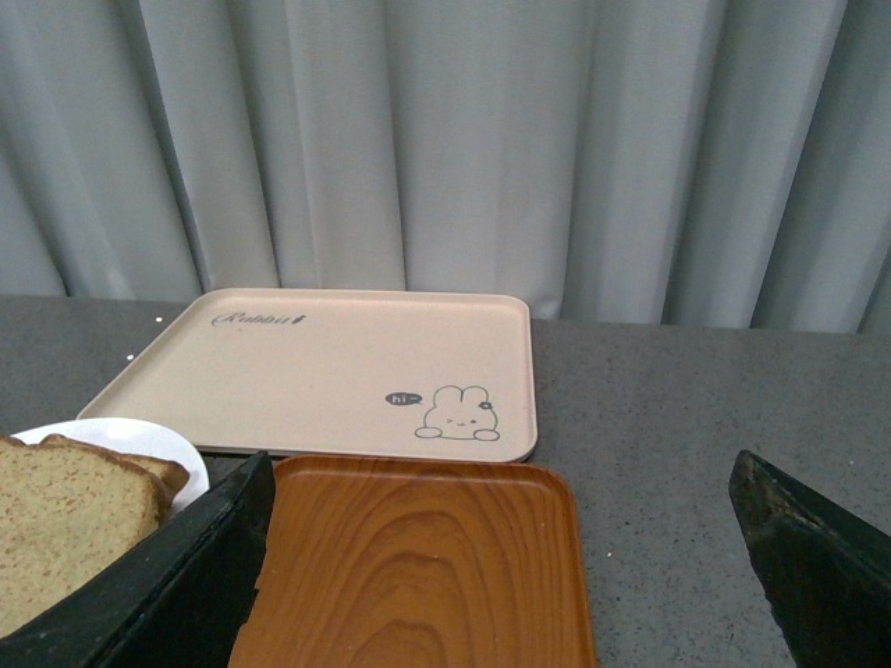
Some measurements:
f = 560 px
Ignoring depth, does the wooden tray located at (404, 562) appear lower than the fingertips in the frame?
Yes.
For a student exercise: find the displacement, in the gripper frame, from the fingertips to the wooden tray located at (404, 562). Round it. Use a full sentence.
In the tool frame, the wooden tray located at (404, 562) is offset from the fingertips by 1 inch to the left, 9 inches down and 6 inches forward.
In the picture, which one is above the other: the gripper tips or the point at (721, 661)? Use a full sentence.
In the picture, the gripper tips are above the point at (721, 661).
